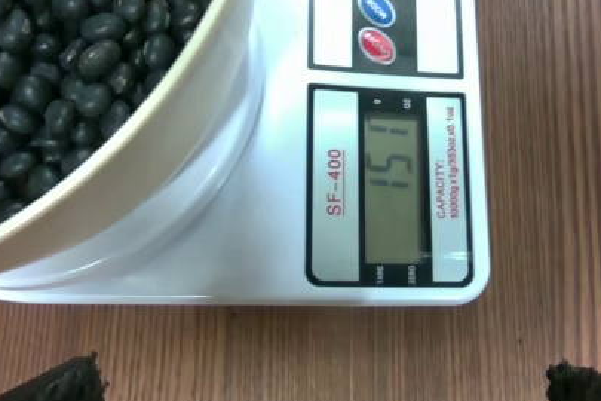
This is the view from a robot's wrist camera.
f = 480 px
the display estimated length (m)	0.050
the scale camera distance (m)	0.156
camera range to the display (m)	0.158
